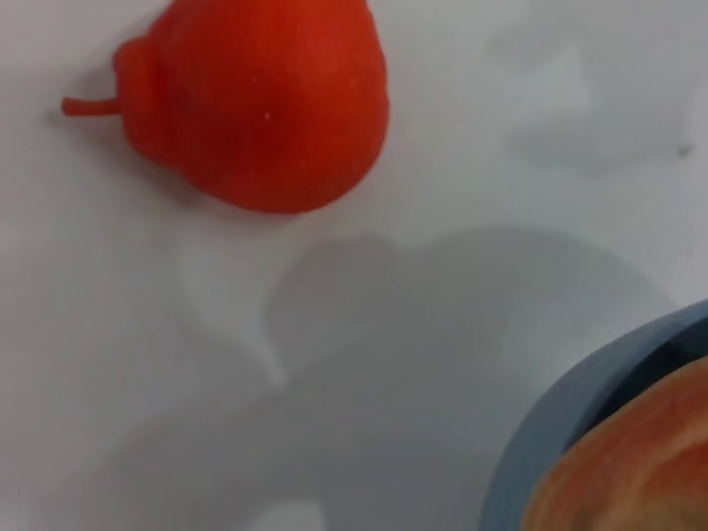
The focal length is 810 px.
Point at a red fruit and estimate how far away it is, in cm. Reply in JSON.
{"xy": [250, 91], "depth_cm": 22.9}
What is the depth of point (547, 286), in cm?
28.3
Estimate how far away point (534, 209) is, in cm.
29.0
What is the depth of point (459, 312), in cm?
27.5
